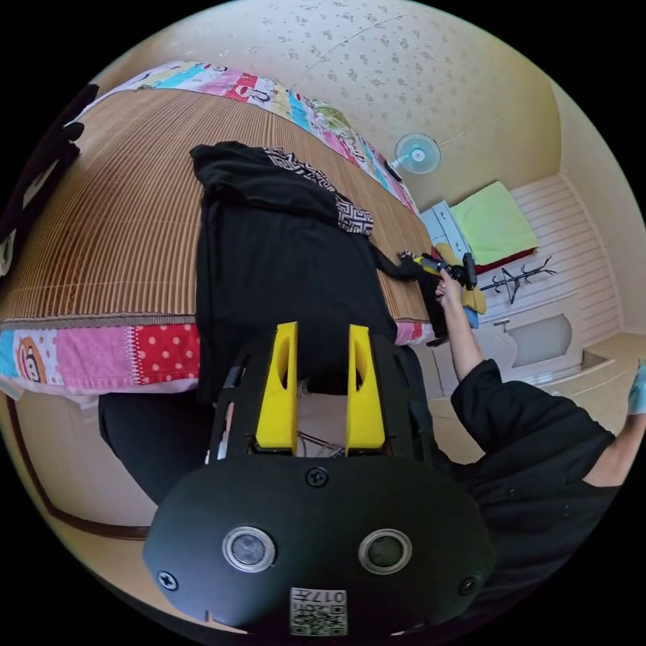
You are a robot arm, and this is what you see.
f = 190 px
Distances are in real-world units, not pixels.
As the crow flies, the point at (304, 418) to the point at (444, 237) is 92 in.
As the crow flies, the point at (258, 206) to the point at (321, 416) is 41 in.
As the crow flies, the point at (282, 319) to the point at (256, 255) is 4 in.
The point at (282, 319) appears at a camera distance of 10 in.
Ranking the point at (258, 206) and the point at (444, 237) by depth, the farther comes out as the point at (444, 237).
As far as I can tell, the point at (304, 418) is 37 in from the camera.
